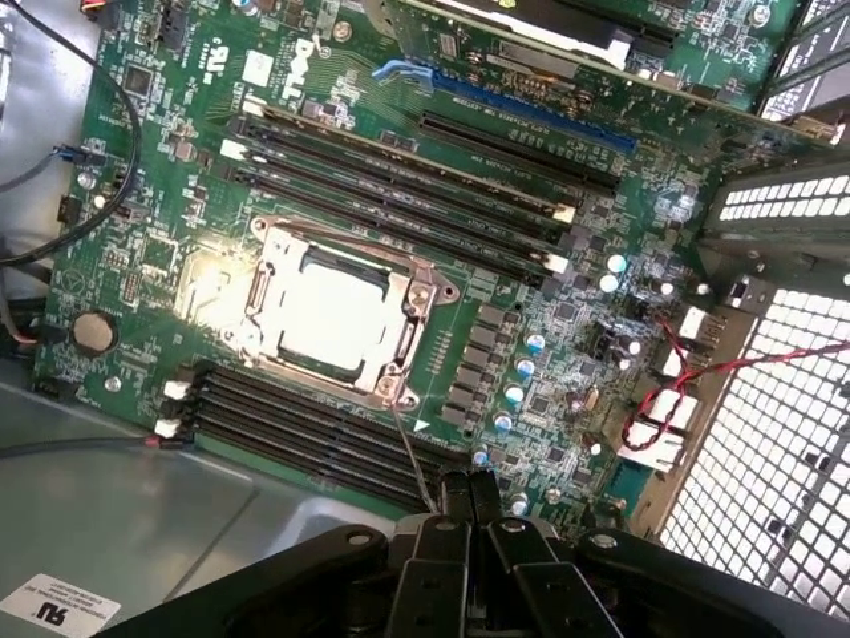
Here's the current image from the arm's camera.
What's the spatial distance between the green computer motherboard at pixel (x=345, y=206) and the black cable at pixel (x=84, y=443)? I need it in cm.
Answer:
16.5 centimeters
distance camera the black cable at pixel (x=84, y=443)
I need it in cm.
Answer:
24.2 centimeters
